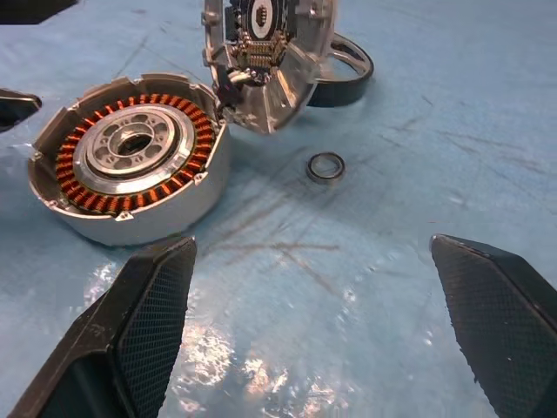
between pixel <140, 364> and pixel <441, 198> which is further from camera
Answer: The more distant is pixel <441, 198>.
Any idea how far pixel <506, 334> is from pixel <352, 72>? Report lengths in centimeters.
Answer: Straight line: 21.0 cm.
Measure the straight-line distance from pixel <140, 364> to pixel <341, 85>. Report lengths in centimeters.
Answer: Approximately 18.6 cm.
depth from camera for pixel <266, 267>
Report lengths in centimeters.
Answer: Pixel <266, 267> sits about 16.7 cm away.
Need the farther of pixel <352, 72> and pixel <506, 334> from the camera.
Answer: Pixel <352, 72>.
